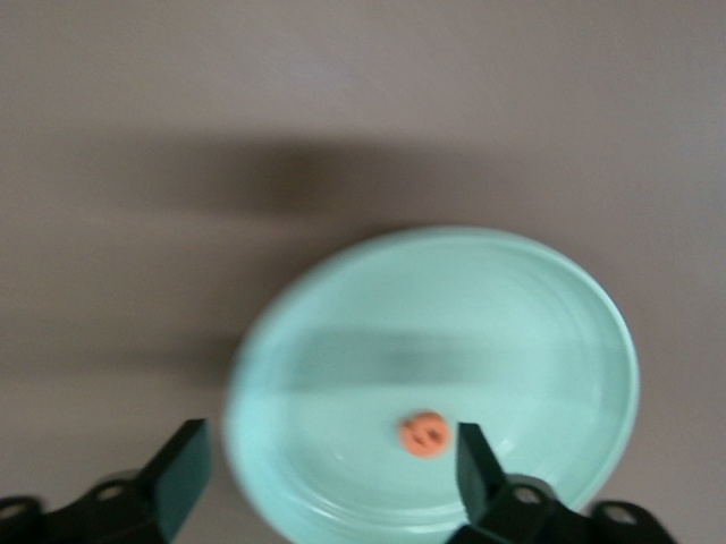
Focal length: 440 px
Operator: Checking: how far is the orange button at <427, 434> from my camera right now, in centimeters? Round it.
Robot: 23 centimetres.
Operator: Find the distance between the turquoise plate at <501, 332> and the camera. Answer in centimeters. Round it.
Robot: 22 centimetres.
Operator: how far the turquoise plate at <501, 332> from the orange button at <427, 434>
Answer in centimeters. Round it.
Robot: 7 centimetres.
